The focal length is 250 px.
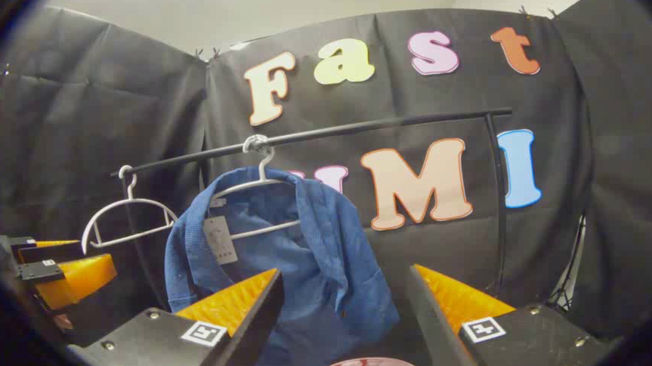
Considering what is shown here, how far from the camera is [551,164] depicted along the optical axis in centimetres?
55.7

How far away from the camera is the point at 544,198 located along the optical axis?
56.9 centimetres

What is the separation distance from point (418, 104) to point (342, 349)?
904 mm

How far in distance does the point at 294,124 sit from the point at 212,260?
70.5 cm

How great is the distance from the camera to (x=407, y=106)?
76.5cm

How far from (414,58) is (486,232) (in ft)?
2.514

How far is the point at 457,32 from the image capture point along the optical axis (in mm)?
667

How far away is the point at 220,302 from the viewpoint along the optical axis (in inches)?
3.92

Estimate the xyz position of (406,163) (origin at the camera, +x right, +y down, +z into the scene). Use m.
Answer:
(0.266, -0.072, 0.757)

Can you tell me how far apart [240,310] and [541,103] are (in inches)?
40.13

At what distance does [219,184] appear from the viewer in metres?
0.377

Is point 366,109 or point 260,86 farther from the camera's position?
point 260,86

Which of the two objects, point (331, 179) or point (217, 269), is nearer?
point (217, 269)

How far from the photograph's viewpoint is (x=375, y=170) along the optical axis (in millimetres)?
791

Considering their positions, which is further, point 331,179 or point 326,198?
point 331,179

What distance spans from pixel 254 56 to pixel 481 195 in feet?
3.837

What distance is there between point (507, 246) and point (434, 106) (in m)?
0.614

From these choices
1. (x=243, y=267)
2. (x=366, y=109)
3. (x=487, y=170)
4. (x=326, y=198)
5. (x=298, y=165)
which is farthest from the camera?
(x=298, y=165)

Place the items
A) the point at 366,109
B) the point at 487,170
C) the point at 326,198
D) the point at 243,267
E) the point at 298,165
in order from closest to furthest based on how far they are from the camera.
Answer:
the point at 243,267
the point at 326,198
the point at 487,170
the point at 366,109
the point at 298,165

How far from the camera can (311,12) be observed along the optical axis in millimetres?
876

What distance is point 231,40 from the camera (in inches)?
41.12

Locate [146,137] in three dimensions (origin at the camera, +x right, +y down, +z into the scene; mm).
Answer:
(-703, -186, 726)

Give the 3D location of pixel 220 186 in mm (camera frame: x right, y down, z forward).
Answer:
(-179, 7, 379)
